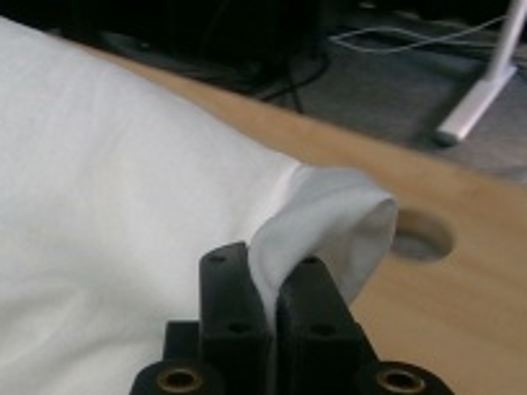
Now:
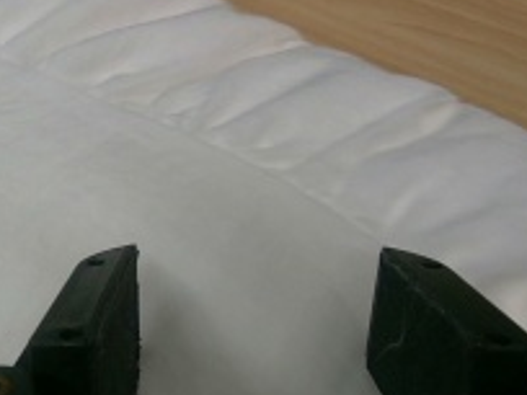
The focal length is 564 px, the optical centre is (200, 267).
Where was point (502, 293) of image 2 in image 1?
hidden
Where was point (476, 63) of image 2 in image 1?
hidden
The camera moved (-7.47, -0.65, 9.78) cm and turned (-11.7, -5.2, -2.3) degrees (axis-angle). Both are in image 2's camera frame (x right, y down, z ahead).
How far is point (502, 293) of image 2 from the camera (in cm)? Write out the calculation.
In image 1: hidden, so can't triangulate
Depth by eye ≈ 16.9 cm
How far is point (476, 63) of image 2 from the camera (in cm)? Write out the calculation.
In image 1: hidden, so can't triangulate
Depth by eye ≈ 24.3 cm
